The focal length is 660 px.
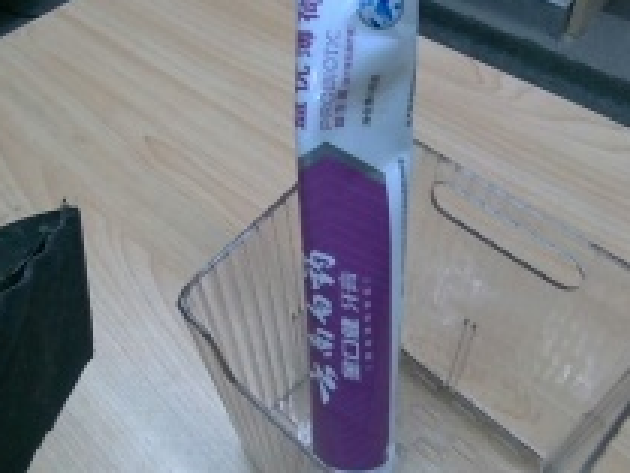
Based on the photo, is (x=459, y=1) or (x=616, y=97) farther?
(x=459, y=1)

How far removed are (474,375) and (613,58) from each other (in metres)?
1.26

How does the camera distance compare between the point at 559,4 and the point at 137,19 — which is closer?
the point at 137,19

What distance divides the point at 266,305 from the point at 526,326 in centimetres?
8.7

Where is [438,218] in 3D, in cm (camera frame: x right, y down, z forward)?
(4.1, -0.6, 21.9)

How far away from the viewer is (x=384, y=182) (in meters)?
0.20

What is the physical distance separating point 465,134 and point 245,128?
12.7 centimetres

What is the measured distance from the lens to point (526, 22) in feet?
4.54

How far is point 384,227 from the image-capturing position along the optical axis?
202 mm

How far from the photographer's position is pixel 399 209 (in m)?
0.20

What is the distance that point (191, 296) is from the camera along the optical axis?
0.19 metres

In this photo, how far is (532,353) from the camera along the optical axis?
0.23 metres

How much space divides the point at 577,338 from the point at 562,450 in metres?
0.05

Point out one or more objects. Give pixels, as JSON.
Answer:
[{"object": "clear ribbed plastic box", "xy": [513, 429]}]

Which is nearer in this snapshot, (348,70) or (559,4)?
(348,70)

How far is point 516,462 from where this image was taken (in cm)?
26.0

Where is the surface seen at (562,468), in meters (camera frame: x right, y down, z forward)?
(0.073, 0.069, 0.199)

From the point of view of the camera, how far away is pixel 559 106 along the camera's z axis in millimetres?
384
